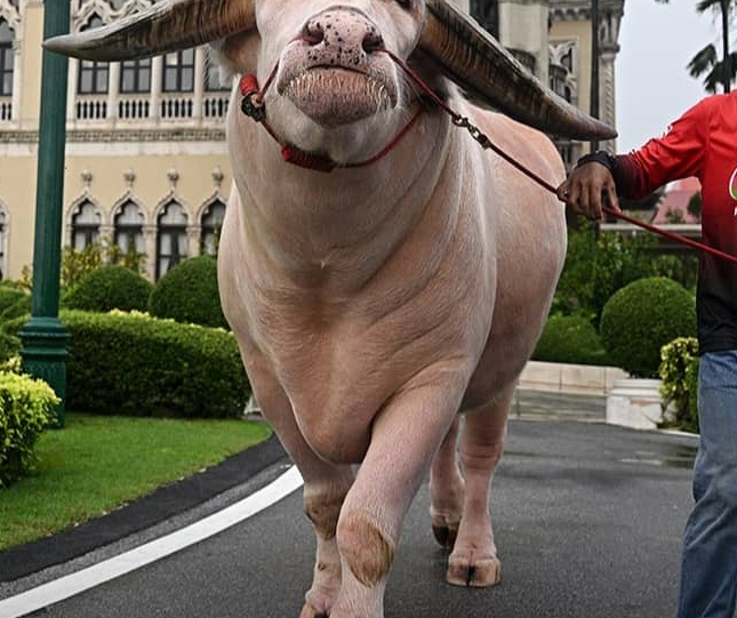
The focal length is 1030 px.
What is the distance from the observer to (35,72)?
34.4 m

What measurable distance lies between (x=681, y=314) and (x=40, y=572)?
44.7 feet

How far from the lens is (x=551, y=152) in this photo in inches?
199

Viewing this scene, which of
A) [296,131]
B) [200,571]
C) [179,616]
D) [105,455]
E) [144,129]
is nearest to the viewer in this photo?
[296,131]

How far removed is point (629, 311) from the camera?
17.1 metres

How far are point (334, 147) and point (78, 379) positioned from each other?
359 inches

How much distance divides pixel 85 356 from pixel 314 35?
30.2 ft

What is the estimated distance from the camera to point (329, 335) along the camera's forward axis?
3115 millimetres

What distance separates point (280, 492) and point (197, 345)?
4.53 metres

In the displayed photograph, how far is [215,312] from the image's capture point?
54.0ft

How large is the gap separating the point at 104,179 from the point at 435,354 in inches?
1266

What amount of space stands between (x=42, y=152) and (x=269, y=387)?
260 inches

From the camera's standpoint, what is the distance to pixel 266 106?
8.58ft

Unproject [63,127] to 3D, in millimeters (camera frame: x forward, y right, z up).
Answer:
(9802, -2927, 1743)

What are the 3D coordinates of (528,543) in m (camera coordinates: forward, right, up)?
(5.56, 0.85, -1.24)

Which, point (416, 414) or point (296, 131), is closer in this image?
point (296, 131)

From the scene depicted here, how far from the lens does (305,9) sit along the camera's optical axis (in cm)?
262

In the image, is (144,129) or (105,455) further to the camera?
(144,129)

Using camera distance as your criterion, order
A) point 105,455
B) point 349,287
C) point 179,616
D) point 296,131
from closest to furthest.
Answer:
point 296,131, point 349,287, point 179,616, point 105,455

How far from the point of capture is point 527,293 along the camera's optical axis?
163 inches

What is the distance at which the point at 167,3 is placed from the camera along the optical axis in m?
3.01

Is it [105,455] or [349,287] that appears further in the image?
[105,455]

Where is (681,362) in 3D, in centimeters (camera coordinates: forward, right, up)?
(1365, 413, -70)
